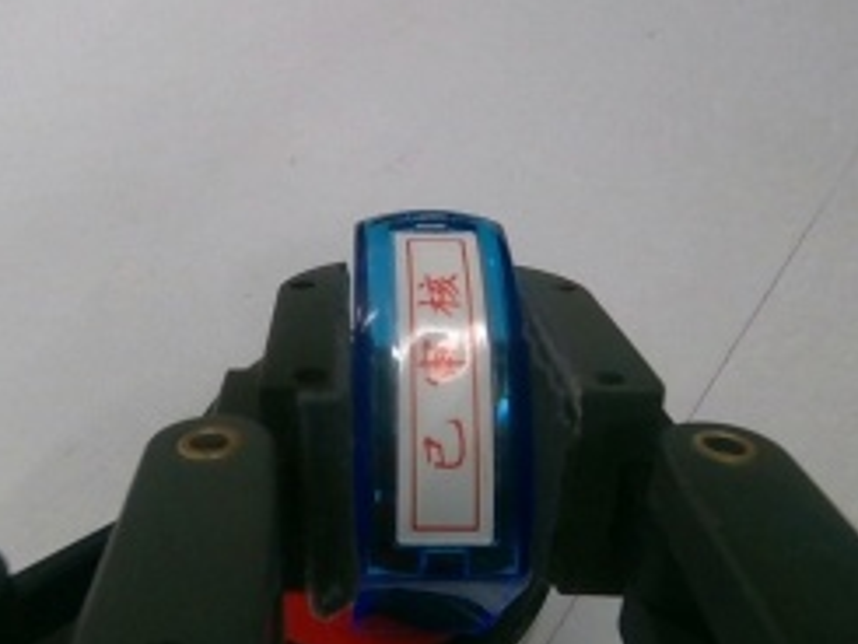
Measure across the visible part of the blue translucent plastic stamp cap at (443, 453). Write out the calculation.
Physical span ≈ 6.2 cm
Endpoints: (443, 211), (443, 628)
Apparent span = 628 - 211 = 417 px
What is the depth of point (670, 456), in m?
0.078
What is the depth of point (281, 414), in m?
0.087
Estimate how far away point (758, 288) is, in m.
0.169
